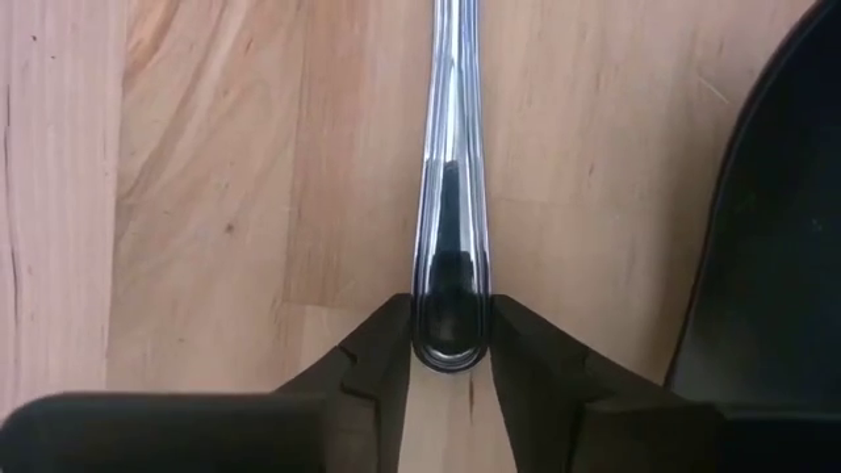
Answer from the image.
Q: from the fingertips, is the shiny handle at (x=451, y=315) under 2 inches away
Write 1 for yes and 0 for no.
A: 1
